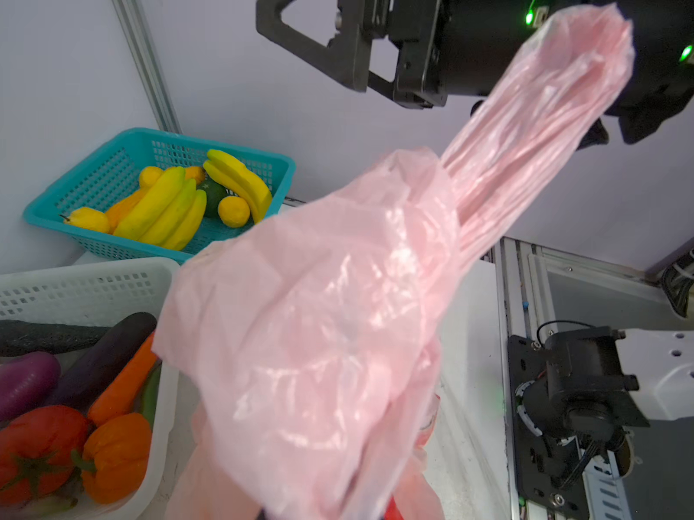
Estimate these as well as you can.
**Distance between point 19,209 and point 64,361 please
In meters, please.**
Close to 0.237 meters.

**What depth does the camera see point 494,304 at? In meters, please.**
Close to 0.518 meters.

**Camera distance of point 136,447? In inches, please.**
That's 10.8 inches.

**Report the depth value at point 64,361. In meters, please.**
Its depth is about 0.350 meters.

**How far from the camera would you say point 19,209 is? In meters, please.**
I'd estimate 0.398 meters.

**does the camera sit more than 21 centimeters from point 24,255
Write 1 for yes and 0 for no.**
1

